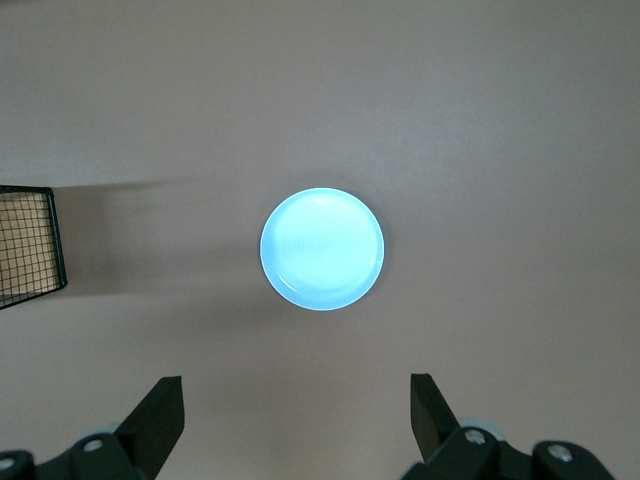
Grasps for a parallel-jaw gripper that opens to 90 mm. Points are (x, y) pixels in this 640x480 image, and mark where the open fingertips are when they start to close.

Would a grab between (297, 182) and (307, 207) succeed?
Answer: Yes

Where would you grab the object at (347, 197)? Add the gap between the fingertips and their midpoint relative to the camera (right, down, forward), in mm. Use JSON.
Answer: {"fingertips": [[365, 260], [387, 265]], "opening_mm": 34, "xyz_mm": [82, 33, 590]}

